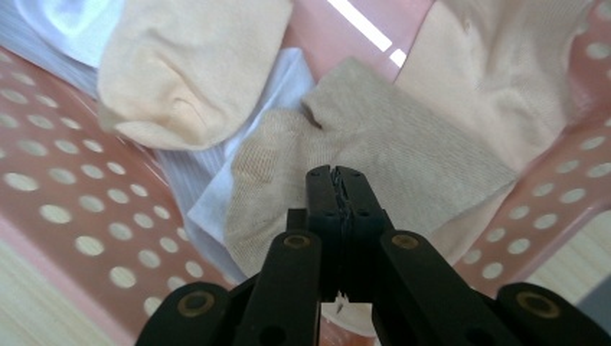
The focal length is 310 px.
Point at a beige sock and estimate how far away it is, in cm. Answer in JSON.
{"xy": [189, 54], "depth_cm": 14.1}
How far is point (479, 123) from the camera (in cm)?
16.0
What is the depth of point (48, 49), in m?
0.155
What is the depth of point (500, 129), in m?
0.159
